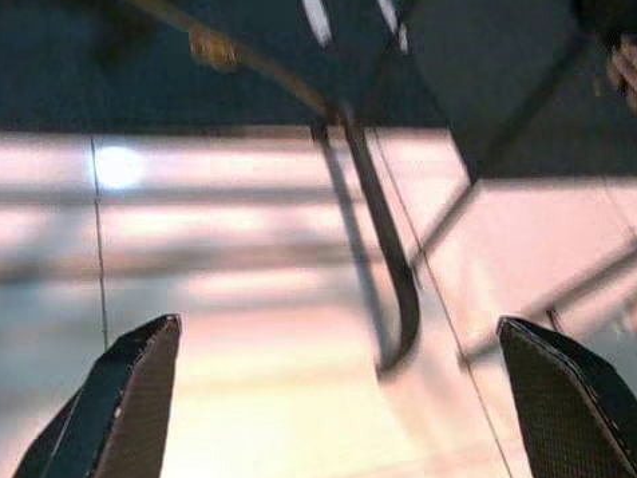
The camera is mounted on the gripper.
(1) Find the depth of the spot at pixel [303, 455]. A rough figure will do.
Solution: 28 in
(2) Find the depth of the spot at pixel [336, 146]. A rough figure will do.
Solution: 41 in
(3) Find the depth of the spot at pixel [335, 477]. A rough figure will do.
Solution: 28 in
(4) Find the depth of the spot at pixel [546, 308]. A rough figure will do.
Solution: 31 in
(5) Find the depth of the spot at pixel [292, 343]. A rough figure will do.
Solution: 31 in
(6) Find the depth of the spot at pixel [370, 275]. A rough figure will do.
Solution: 35 in
